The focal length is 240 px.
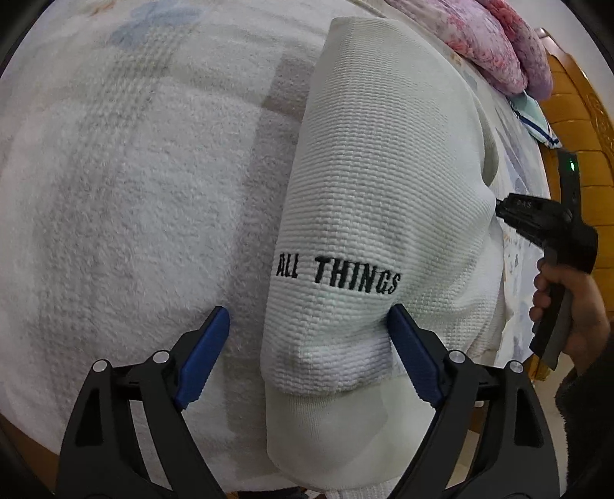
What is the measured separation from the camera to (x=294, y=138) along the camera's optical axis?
14.4cm

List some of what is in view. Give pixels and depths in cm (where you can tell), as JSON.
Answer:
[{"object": "white knit garment", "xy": [368, 214], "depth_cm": 8.9}, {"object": "bed blanket", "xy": [127, 214], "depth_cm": 9.6}, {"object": "blue-striped cloth", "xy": [533, 119]}, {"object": "wooden headboard", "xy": [583, 114]}]

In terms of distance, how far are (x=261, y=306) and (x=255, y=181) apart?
7.3cm

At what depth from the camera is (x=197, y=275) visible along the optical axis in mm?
112

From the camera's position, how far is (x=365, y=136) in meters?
0.091

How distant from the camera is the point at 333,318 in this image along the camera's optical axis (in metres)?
0.087

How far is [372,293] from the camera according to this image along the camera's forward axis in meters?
0.091

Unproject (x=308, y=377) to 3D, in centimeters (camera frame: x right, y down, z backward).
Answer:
(0.1, 5.5, -8.7)

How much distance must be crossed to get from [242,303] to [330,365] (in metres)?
0.061

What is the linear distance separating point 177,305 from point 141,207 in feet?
0.181

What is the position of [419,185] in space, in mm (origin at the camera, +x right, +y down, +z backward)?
(50, -27, -93)

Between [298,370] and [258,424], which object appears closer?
[298,370]

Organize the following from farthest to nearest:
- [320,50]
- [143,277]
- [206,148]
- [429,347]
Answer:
[320,50], [206,148], [143,277], [429,347]

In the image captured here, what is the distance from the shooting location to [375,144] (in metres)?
0.091

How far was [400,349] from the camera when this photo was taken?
0.303ft

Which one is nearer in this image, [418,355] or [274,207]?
[418,355]

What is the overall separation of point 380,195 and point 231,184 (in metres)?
0.082

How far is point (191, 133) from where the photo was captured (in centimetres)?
11.6
